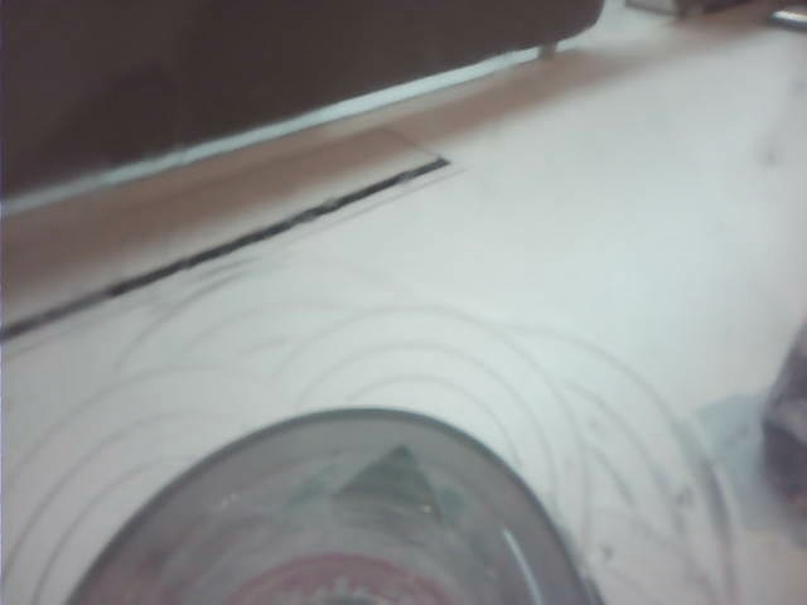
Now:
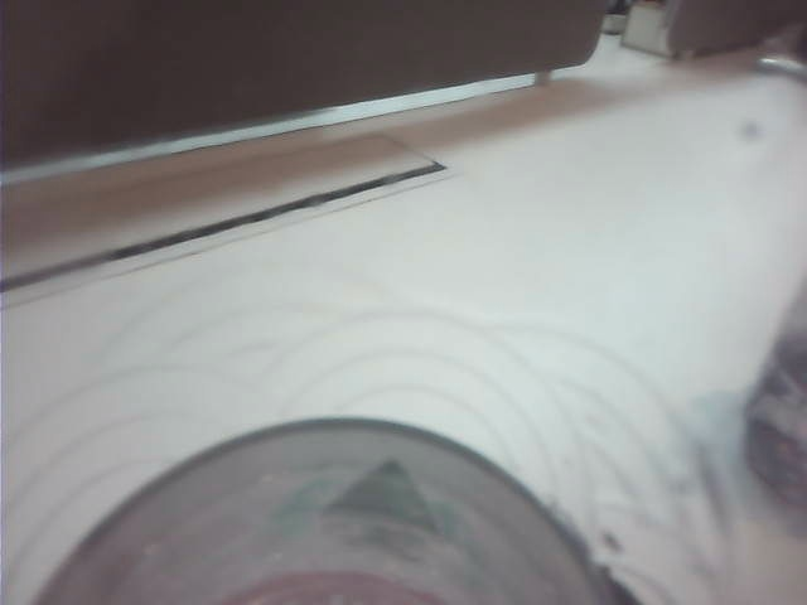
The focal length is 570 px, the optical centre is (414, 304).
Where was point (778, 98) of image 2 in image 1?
[789, 60]
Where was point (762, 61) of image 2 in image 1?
[776, 15]
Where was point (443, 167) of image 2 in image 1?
[449, 162]
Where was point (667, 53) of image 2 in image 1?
[674, 11]
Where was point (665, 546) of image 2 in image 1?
[667, 557]
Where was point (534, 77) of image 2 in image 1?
[537, 51]
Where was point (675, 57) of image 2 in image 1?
[682, 15]
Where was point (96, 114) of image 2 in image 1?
[108, 132]
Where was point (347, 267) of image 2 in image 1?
[361, 280]
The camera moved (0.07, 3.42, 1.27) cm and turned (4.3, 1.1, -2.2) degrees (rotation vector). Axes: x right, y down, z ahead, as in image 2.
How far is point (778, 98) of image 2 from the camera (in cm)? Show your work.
In image 1: (789, 60)
Lens distortion: small
Corrected for the turn = (789, 60) rotated by (-4.3, -1.1, 2.2) degrees = (771, 125)
Disparity in y = 125 − 98 = 27 px
Pixels from centre = 125 − 304 = -179 px
Depth = (focal length × move down − pixels from centre × move ahead) ÷ disparity = (570 × 3.42 − (-179) × 1.27) ÷ 27 = (1949.4 − (-227.33)) ÷ 27 = 2176.73 ÷ 27 = 80.6 cm
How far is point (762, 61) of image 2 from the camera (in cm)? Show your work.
In image 1: (776, 15)
Lens distortion: small
Corrected for the turn = (776, 15) rotated by (-4.3, -1.1, 2.2) degrees = (759, 83)
Disparity in y = 83 − 61 = 22 px
Pixels from centre = 83 − 304 = -221 px
Depth = (focal length × move down − pixels from centre × move ahead) ÷ disparity = (570 × 3.42 − (-221) × 1.27) ÷ 22 = (1949.4 − (-280.67)) ÷ 22 = 2230.07 ÷ 22 = 101.4 cm
